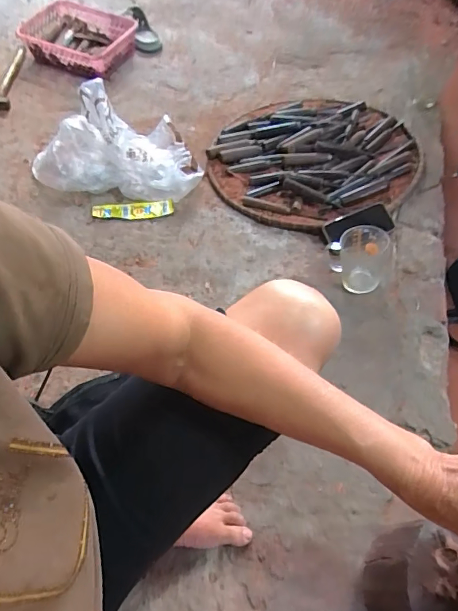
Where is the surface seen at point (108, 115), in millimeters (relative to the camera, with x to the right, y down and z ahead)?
(-260, -404, 986)

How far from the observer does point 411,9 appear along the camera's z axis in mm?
1611

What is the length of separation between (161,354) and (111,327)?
52 millimetres

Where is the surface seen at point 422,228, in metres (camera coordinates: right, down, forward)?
(0.399, -0.155, 0.911)

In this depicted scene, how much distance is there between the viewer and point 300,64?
4.557 ft

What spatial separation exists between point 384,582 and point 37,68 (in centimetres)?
146.9

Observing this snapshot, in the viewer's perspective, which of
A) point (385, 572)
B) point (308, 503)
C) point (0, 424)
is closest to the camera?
point (0, 424)

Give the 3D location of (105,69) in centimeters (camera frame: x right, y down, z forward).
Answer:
(-33.5, -63.1, 124.7)

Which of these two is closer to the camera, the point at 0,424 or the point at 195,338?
the point at 0,424

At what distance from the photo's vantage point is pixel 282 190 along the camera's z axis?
3.315ft

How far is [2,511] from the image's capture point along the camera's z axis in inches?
7.90

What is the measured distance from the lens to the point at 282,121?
1.106 m

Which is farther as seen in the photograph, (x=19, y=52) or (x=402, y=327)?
(x=19, y=52)

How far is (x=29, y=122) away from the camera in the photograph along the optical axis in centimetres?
118.1

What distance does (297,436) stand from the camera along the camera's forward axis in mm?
340

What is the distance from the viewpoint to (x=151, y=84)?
1.312m

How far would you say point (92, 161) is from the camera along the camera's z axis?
103.6 cm

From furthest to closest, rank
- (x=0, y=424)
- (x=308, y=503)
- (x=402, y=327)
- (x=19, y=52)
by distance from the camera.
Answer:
(x=19, y=52)
(x=402, y=327)
(x=308, y=503)
(x=0, y=424)

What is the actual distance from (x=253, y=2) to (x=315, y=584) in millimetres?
1712

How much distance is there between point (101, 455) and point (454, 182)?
1.092m

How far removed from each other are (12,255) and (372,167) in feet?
3.152

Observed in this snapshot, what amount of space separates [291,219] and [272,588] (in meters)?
0.699

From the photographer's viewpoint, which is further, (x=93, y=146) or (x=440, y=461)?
(x=93, y=146)
